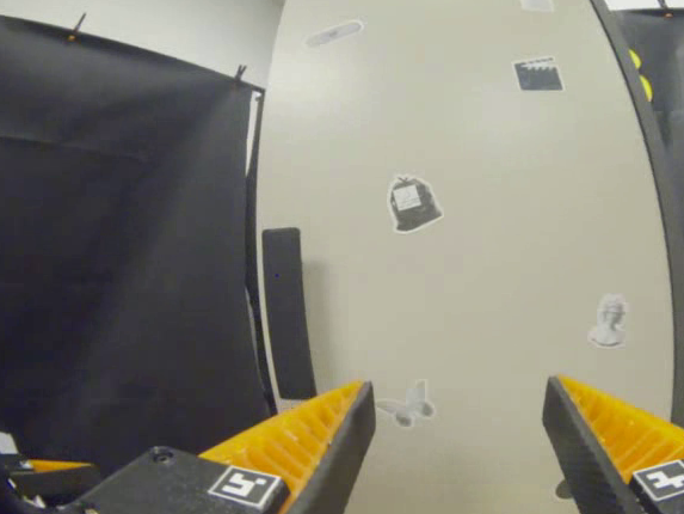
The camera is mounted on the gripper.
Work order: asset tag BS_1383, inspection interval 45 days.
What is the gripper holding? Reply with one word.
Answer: Nothing
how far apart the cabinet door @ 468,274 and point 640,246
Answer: about 148 mm
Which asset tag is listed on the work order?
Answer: BS_1383
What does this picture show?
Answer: An open two-fingered gripper with orange and black fingers faces a pale panel decorated with grey and black stickers, with black fabric hanging to the left.
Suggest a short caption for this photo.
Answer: Robot gripper facing a stickered pale panel
